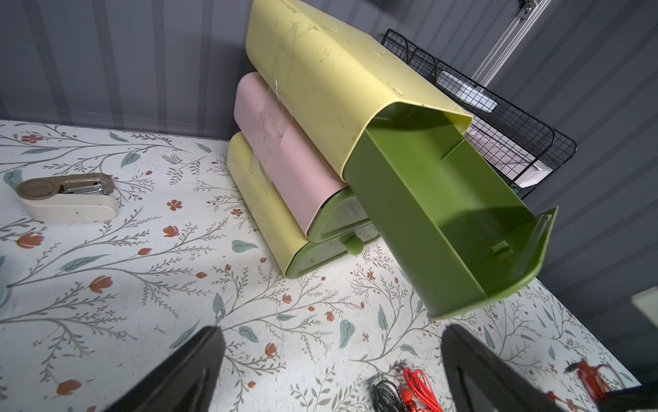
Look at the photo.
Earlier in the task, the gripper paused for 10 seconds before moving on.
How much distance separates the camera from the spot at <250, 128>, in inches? 10.7 inches
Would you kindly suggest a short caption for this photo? An open green drawer juts from a stack of pastel boxes on a floral surface.
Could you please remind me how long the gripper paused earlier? 10 seconds
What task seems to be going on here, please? Possibly opening or using a drawer
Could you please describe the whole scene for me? A stack of yellow and pink storage boxes with green drawers sits on a white surface patterned with flowers and leaves, and the top drawer is pulled open. A stapler lies to the left, a black wire basket is behind the boxes, and some red and black cords are near the bottom. Dark grey ribbed walls form the background.
